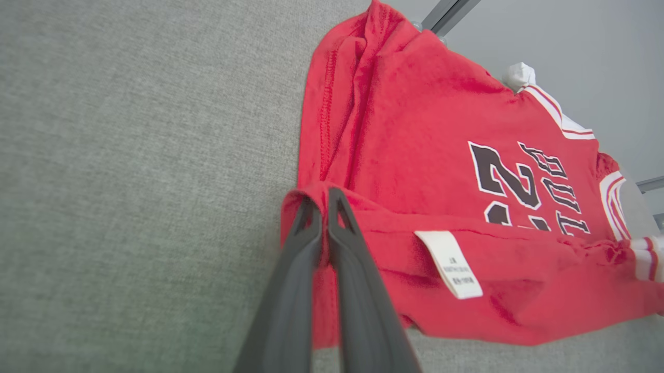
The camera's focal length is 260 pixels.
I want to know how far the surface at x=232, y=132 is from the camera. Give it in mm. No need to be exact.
124
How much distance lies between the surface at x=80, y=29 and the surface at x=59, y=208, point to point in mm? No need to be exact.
89
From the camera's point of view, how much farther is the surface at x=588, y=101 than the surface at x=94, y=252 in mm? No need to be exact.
535
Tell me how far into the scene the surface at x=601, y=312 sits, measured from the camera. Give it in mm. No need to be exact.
193
